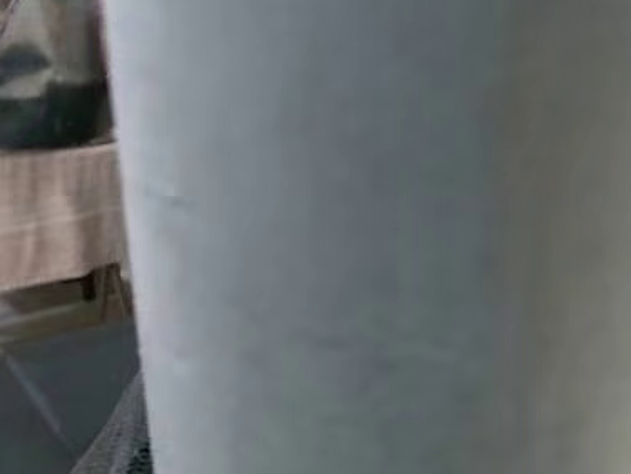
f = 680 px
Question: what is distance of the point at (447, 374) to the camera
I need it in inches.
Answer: Looks like 1.9 in.

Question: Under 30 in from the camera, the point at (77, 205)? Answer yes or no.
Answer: No

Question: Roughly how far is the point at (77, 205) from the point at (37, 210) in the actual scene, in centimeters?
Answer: approx 5.8 cm

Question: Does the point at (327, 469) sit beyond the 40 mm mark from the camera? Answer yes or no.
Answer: Yes

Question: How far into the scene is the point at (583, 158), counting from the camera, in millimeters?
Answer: Looks like 44 mm.

